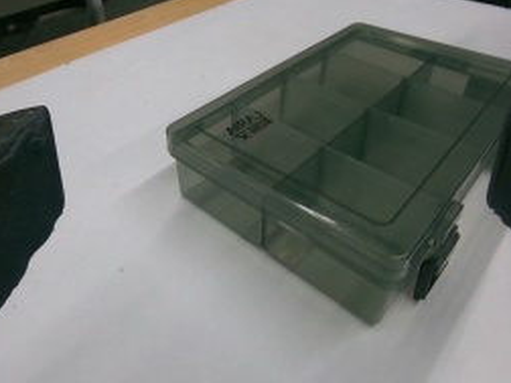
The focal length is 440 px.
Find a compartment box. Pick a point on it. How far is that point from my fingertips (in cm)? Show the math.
Where the fingertips would meet: at (264, 121), depth ~ 10.8 cm
Compartment box: at (329, 157), depth ~ 22.2 cm
Ahead = object depth - fingertip depth = 22.2 - 10.8 = 11.4 cm
Right of the fingertips ~ 3.8 cm
Down from the fingertips ~ 1.3 cm
Total distance = sqrt(ahead**2 + right**2 + down**2) = sqrt(11.4**2 + 3.8**2 + 1.3**2) = 12.1 cm
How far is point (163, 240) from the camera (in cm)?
23.1
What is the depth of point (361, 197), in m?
0.21
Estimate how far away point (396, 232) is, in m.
0.17
